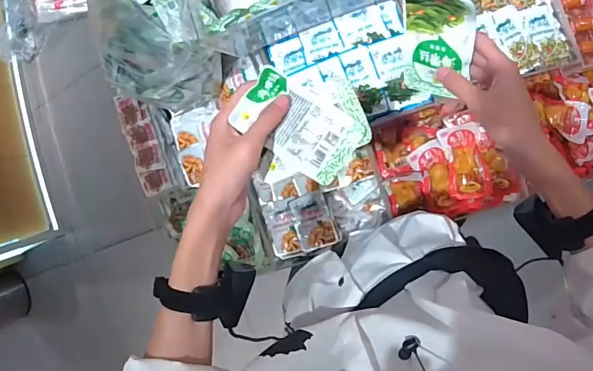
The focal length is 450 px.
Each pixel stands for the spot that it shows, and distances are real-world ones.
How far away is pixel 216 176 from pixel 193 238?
62 mm

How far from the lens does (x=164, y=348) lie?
393 mm

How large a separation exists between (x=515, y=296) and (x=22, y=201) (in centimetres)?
223.9

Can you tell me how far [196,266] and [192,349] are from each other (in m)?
0.081

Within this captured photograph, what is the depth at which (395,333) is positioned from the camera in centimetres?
38.4

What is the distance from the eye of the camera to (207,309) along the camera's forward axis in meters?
0.423

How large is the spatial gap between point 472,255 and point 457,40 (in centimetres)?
27.5

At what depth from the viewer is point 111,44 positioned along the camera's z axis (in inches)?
27.98

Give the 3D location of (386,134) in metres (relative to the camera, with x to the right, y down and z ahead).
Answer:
(0.171, -0.100, 0.846)

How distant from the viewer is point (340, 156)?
44.4 centimetres

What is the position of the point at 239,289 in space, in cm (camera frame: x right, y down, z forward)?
(-6.0, 10.7, 45.8)

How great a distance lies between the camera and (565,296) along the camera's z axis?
0.400m

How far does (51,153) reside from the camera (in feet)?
6.590

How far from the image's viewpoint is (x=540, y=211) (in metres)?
0.403

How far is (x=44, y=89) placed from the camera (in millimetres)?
1992

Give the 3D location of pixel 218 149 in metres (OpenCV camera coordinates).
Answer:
(-0.075, -0.035, 0.427)
